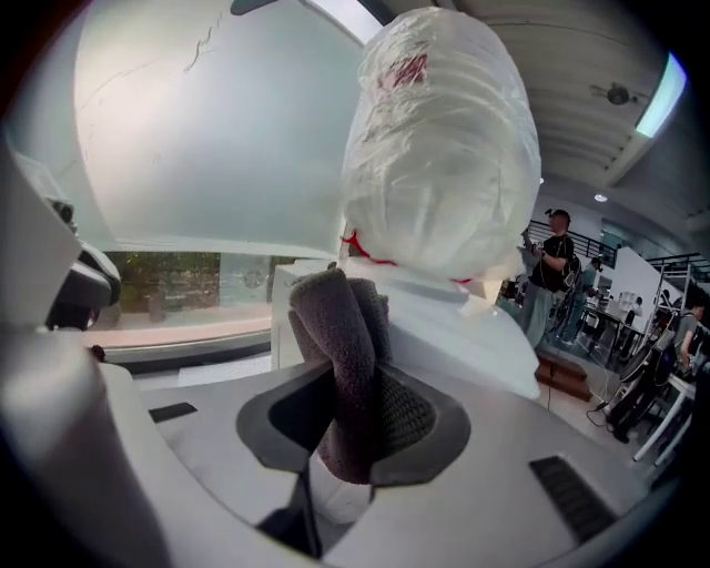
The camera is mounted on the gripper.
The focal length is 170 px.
How much farther the cloth at pixel (334,321) is than the point at (417,399) from the camera: 3.0 cm.
From where the picture was taken, the point at (435,247) is about 15.6 cm away.
Between the point at (245,158) and the point at (368,388), the lens is nearest to the point at (368,388).
In this image, the depth of the point at (403,396) is roughly 7.0 cm.
The distance between the lens and the point at (341,383) is 8.8 cm.
The z-distance from the camera to the point at (379,344) is 9.8 cm.
The distance separating the cloth at pixel (334,321) and the point at (417,399) is roughly 5.7 cm.
